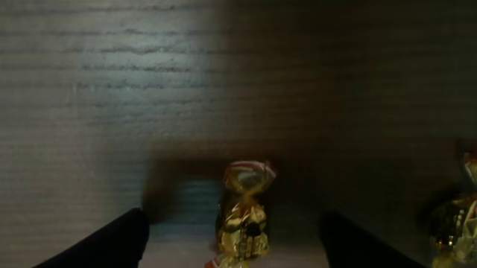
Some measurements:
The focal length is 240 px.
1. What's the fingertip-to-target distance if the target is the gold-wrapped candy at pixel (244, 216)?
1.6 centimetres
